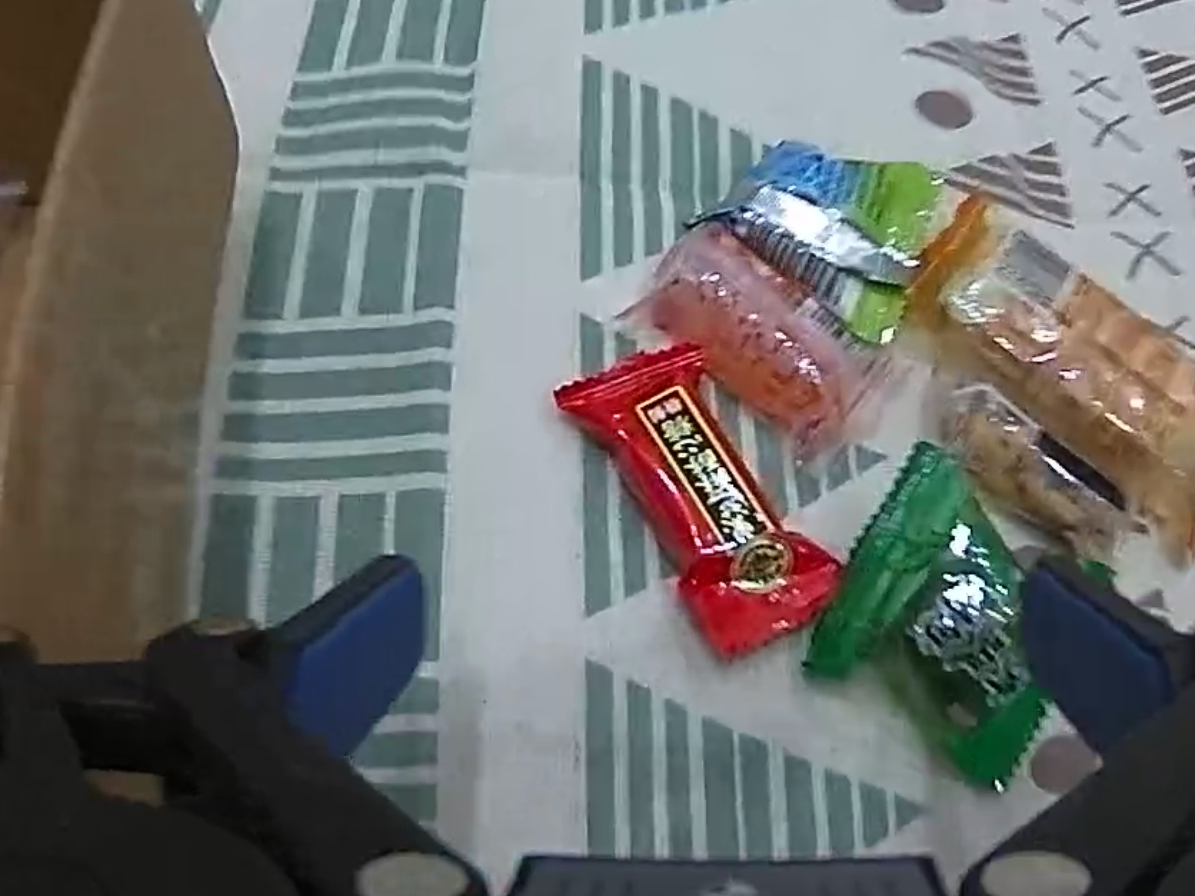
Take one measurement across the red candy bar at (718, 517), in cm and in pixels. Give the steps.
True size ≈ 7.1 cm
Endpoints: (619, 360), (791, 633)
Size in pixels = √((791 - 619)² + (633 - 360)²) = 323 px
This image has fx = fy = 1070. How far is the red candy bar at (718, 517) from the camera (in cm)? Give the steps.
Distance = focal length · true size / size in pixels = 1070 · 7.1 / 323 = 23.5 cm
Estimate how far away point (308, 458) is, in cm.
22.6
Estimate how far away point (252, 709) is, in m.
0.079
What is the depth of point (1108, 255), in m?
0.300
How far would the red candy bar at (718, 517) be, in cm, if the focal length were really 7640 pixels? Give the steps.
Distance = focal length · true size / size in pixels = 7640 · 7.1 / 323 = 167.9 cm
